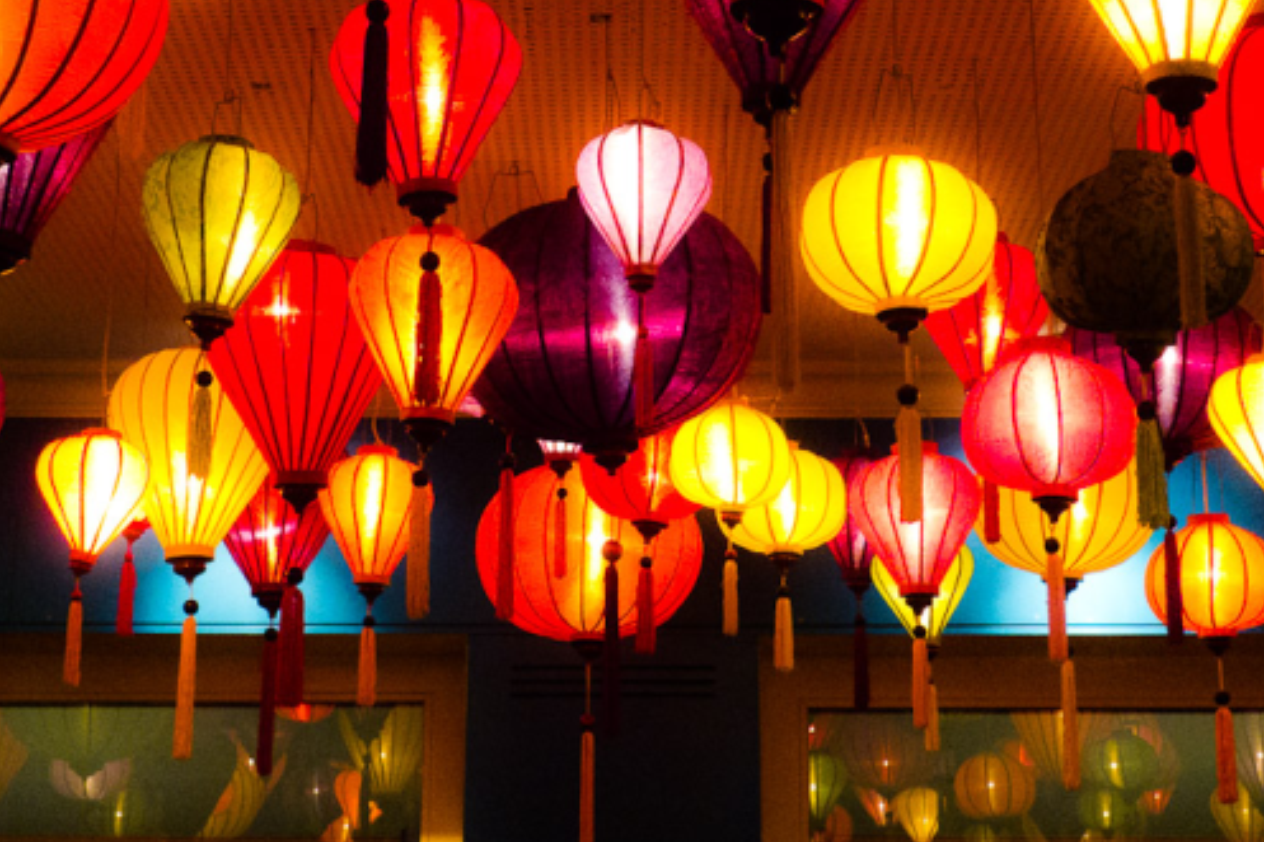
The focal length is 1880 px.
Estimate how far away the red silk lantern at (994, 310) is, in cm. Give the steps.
Edges: (1033, 256), (945, 359)
True size: about 29.8 cm
Size in pixels = sqrt((1033 - 945)^2 + (359 - 256)^2) = 135 px
Distance from the camera = focal length * true size / size in pixels = 1880 * 29.8 / 135 = 415.0 cm
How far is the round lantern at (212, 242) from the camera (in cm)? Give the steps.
Edges: (295, 178), (193, 330)
True size: about 32.2 cm
Size in pixels = sqrt((295 - 193)^2 + (330 - 178)^2) = 183 px
Distance from the camera = focal length * true size / size in pixels = 1880 * 32.2 / 183 = 330.8 cm
